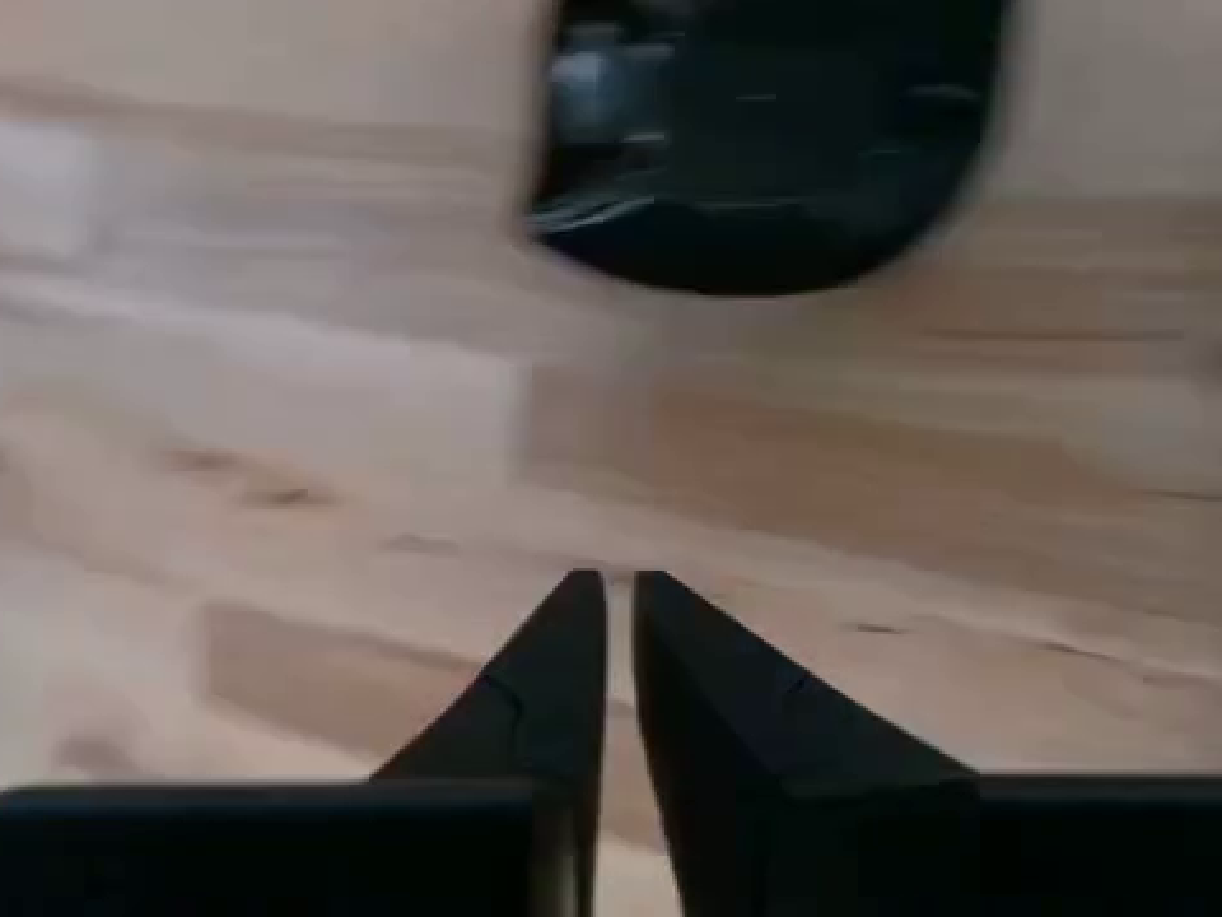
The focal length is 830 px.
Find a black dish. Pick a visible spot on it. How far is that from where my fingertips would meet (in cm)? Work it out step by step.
Where the fingertips would meet: pixel (627, 601), depth ≈ 10.9 cm
Black dish: pixel (775, 154), depth ≈ 16.4 cm
Ahead = object depth - fingertip depth = 16.4 - 10.9 = 5.5 cm
Right of the fingertips ≈ 3.5 cm
Down from the fingertips ≈ -7.9 cm
Distance = √(ahead² + right² + down²) = √(5.5² + 3.5² + (-7.9)²) = 10.2 cm
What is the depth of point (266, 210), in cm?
23.1
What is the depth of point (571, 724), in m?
0.066
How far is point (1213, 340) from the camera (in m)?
0.165
